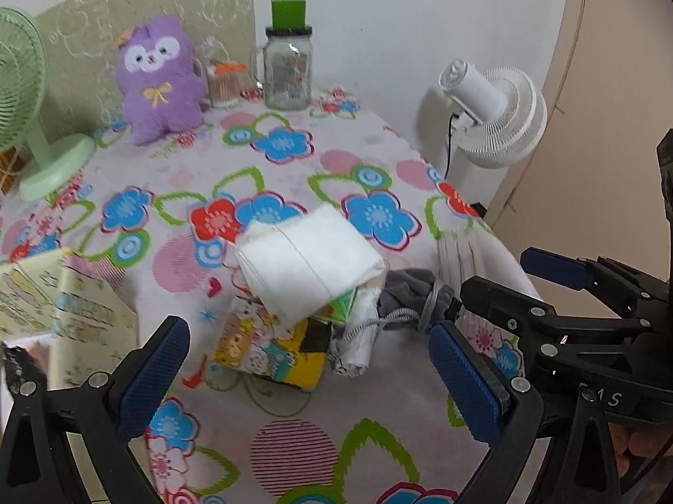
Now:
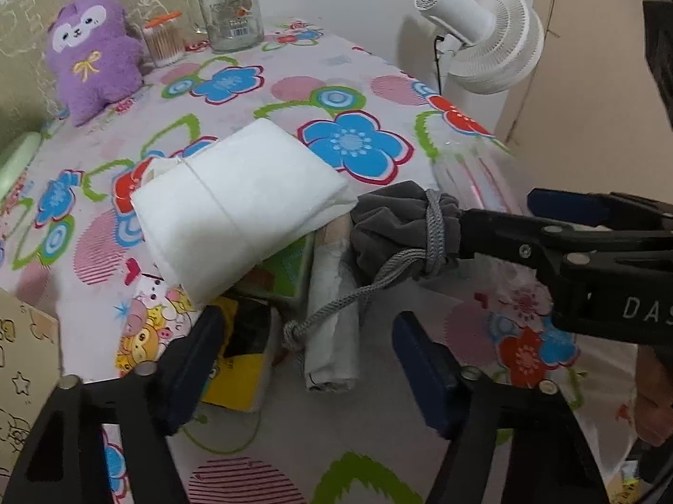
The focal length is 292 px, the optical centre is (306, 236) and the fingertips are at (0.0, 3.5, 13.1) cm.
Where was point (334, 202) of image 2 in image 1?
[374, 269]
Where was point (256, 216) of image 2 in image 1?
[331, 274]
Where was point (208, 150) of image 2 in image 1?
[296, 224]
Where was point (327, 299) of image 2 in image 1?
[360, 321]
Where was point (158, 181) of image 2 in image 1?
[262, 241]
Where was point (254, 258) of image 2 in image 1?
[329, 300]
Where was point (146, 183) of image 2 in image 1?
[253, 240]
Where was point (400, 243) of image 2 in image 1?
[405, 305]
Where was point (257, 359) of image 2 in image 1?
[322, 356]
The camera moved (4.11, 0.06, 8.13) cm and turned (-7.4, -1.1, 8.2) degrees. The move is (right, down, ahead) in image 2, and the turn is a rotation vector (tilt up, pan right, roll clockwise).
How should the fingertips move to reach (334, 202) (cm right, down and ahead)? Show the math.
Match in image 1: (374, 269)
Lens distortion: small
Corrected for the turn = (374, 269) rotated by (7.4, 1.1, -8.2) degrees = (381, 221)
Shift in x = 381 - 334 = 47 px
Pixels from centre = 381 - 306 = 75 px
Depth = (focal length * move right - pixels from centre * move ahead) / shift = (292 * 4.11 - 75 * 8.13) / 47 = (1200.12 - 609.75) / 47 = 590.37 / 47 = 12.6 cm
Right of the camera = (x - centre x) * depth / focal length = (334 - 306) * 12.6 / 292 = 1.2 cm
Down from the camera = (y - centre y) * depth / focal length = (202 - 236) * 12.6 / 292 = -1.5 cm
From the fingertips = (right, down, depth) - fingertips = (1.2, -1.5, 12.6) - (0.0, 3.5, 13.1) = (1.2, -5.0, -0.5) cm
Is that point where the fingertips would close? no
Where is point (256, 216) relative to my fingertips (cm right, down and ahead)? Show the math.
Match in image 1: (331, 274)
Lens distortion: small
Corrected for the turn = (331, 274) rotated by (7.4, 1.1, -8.2) degrees = (339, 232)
Shift in x = 339 - 256 = 83 px
Pixels from centre = 339 - 306 = 33 px
Depth = (focal length * move right - pixels from centre * move ahead) / shift = (292 * 4.11 - 33 * 8.13) / 83 = (1200.12 - 268.29) / 83 = 931.83 / 83 = 11.2 cm
Right of the camera = (x - centre x) * depth / focal length = (256 - 306) * 11.2 / 292 = -1.9 cm
Down from the camera = (y - centre y) * depth / focal length = (216 - 236) * 11.2 / 292 = -0.8 cm
From the fingertips = (right, down, depth) - fingertips = (-1.9, -0.8, 11.2) - (0.0, 3.5, 13.1) = (-1.9, -4.3, -1.9) cm
Is that point where the fingertips would close? no
